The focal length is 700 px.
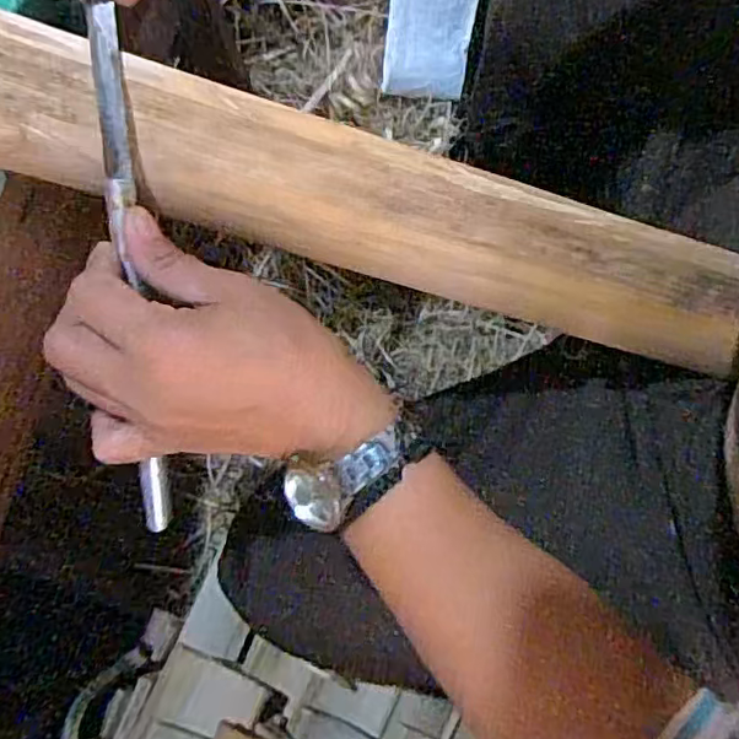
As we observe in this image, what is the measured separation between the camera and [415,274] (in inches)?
13.32

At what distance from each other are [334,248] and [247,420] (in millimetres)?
95

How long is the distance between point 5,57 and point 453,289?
22.2 cm

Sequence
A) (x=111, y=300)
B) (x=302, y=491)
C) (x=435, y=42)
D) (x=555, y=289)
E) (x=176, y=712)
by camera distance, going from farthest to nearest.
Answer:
(x=435, y=42) → (x=176, y=712) → (x=555, y=289) → (x=302, y=491) → (x=111, y=300)

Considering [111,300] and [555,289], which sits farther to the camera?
[555,289]

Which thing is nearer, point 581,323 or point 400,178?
point 400,178

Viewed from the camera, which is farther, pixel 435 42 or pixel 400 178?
pixel 435 42

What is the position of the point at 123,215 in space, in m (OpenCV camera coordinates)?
(-0.105, -0.067, 0.299)

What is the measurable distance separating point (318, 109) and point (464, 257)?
1.283 ft

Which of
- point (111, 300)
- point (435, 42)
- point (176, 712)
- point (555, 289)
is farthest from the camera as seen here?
point (435, 42)

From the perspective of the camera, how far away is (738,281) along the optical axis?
1.130 ft

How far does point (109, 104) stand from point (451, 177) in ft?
0.50

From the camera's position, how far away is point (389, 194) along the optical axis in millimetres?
319

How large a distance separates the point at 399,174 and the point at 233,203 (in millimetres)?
77

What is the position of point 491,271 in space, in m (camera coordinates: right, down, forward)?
(0.060, -0.048, 0.337)

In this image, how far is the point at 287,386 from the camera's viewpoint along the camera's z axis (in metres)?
0.28

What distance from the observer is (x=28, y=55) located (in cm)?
29.0

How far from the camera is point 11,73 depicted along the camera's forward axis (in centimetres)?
29.2

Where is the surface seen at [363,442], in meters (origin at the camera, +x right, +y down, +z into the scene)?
(-0.002, 0.028, 0.288)

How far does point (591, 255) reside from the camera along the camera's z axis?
1.103 feet

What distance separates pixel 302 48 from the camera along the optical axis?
0.70m

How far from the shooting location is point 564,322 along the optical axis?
14.06 inches

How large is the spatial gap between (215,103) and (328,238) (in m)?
0.08
